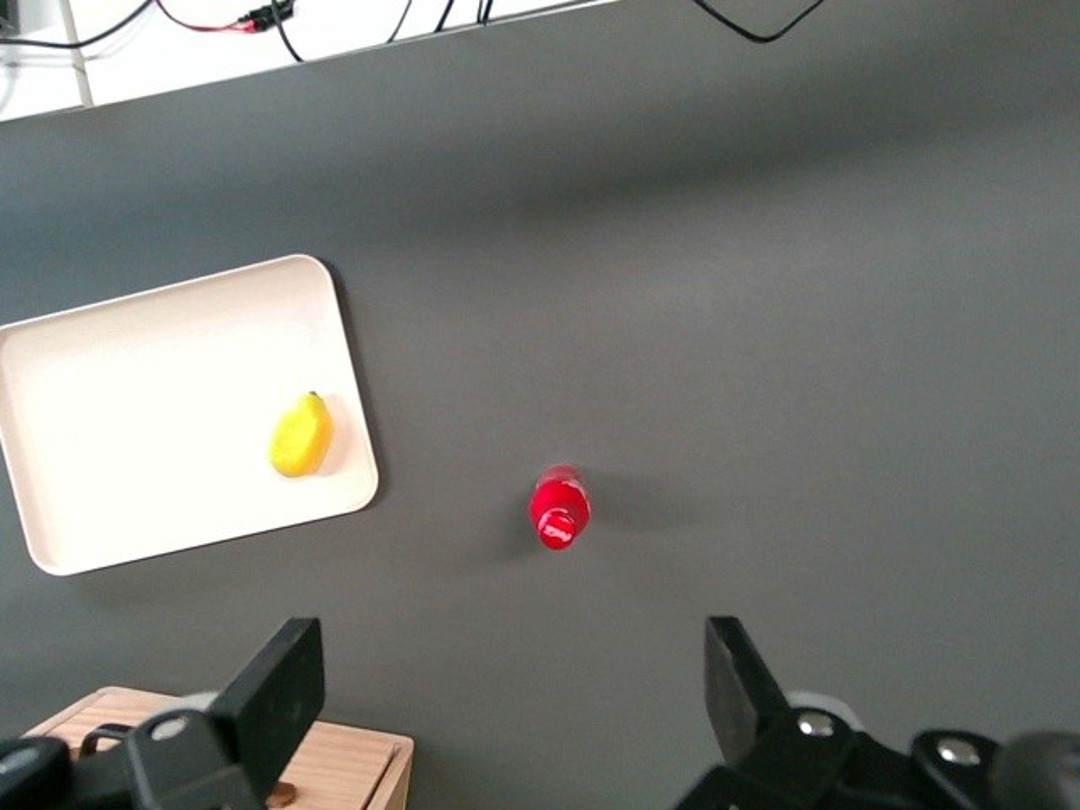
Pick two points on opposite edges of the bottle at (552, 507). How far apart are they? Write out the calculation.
Physical size: about 5.0 cm
Edge pixels: (530, 507), (589, 507)
Size in pixels = 589 - 530 = 59 px
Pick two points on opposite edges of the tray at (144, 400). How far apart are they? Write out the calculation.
Physical size: about 26.7 cm
Edge pixels: (150, 290), (209, 542)
Size in pixels = sqrt((209 - 150)^2 + (542 - 290)^2) = 259 px
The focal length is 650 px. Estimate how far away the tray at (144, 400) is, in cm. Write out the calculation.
Depth = focal length * physical size / size in pixels = 650 * 26.7 / 259 = 67.0 cm
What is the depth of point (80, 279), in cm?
66.6
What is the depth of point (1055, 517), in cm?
65.9
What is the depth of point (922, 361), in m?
0.656
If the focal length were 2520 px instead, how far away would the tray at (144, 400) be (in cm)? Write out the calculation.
Depth = focal length * physical size / size in pixels = 2520 * 26.7 / 259 = 259.8 cm
